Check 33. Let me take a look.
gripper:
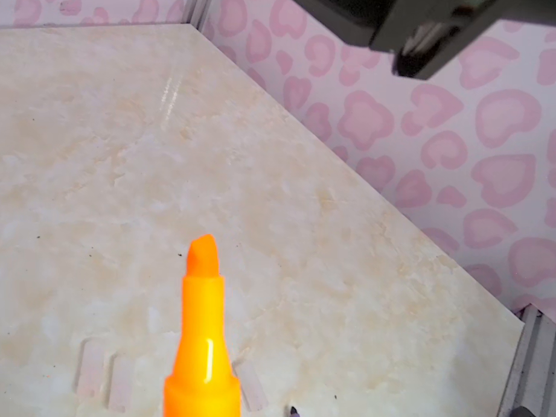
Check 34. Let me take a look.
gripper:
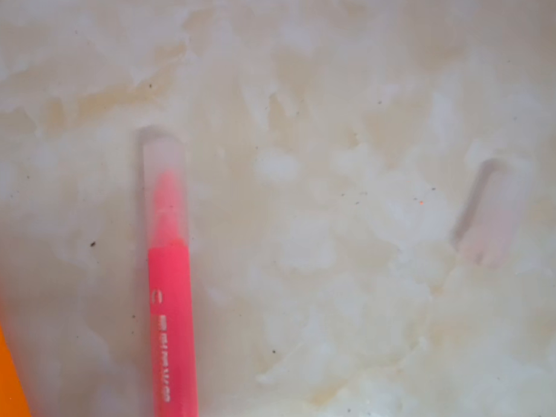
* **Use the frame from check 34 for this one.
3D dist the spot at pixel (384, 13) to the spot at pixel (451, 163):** 7 cm.
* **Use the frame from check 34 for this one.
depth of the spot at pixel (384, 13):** 19 cm.
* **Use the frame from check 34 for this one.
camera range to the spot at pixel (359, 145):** 18 cm.
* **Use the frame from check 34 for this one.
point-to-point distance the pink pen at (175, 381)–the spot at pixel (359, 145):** 11 cm.
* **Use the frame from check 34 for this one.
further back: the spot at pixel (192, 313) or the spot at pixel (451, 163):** The spot at pixel (451, 163).
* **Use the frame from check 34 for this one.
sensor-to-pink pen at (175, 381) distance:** 13 cm.
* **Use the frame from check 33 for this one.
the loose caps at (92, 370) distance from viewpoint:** 27 cm.
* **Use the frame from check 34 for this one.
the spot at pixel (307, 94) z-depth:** 18 cm.
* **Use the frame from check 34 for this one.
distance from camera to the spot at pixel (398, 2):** 20 cm.
